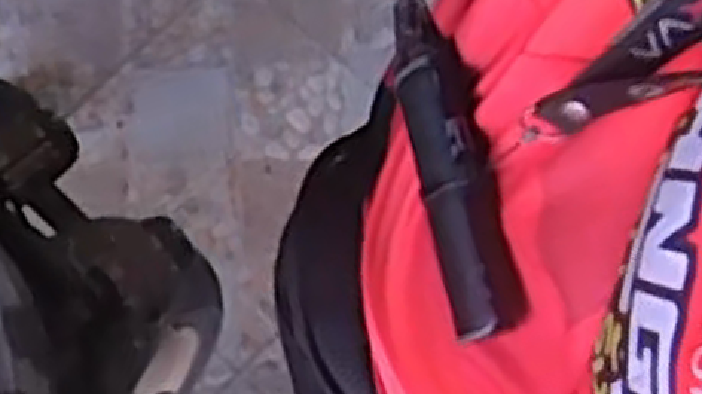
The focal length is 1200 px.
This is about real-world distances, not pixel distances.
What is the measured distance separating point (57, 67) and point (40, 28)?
6.1 cm

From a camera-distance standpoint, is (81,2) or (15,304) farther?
(81,2)

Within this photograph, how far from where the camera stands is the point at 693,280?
27.9cm

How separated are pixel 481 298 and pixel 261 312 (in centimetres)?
109.3

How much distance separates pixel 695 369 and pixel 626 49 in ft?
0.305

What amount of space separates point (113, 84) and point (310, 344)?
1.020 meters

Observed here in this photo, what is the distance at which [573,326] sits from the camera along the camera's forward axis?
0.355 m

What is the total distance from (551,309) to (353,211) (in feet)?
0.858

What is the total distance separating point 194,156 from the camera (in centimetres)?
154.6

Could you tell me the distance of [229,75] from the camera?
5.234ft

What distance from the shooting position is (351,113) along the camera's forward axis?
1611mm

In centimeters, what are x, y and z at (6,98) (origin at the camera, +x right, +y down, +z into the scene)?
(-42.7, -12.2, 146.5)

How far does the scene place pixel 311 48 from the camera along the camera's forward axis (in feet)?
5.329

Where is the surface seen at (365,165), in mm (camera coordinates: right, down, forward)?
(7, -16, 631)

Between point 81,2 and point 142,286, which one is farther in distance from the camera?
point 81,2

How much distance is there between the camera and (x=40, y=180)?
801 mm

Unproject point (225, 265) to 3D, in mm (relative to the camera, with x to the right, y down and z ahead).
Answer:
(-157, 85, 1481)

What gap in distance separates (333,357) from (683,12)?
34.5cm

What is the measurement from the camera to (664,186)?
299 mm

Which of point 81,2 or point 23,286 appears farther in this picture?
point 81,2

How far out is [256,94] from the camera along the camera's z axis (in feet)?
5.226
